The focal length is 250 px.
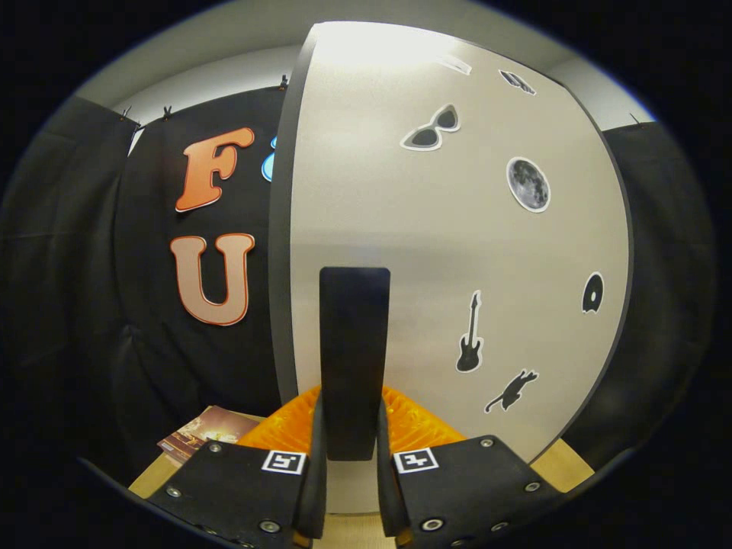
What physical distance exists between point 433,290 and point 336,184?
9.1 centimetres

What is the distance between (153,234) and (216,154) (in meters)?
0.378

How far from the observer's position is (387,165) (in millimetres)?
136

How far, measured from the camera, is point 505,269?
14.7 cm

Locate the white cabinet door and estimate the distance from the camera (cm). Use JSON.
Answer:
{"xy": [452, 252], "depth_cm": 14.4}

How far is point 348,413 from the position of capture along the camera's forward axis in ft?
0.359

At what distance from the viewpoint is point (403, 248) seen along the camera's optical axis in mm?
142

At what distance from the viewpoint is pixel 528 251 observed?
14.7 cm

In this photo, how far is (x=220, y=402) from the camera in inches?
25.77

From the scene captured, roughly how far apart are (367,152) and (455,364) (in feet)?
0.543

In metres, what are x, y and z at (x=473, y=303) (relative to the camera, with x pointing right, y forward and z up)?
(0.069, 0.148, -0.020)

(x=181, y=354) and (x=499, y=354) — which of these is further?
(x=181, y=354)

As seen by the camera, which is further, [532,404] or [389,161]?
[532,404]

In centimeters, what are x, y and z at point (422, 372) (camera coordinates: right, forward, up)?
(3.8, 15.0, -7.3)

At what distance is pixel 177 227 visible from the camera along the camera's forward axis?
619 millimetres

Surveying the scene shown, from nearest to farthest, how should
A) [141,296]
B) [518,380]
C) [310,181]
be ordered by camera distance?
[310,181], [518,380], [141,296]

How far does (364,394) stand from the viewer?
110 mm

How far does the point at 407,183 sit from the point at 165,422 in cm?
113.3
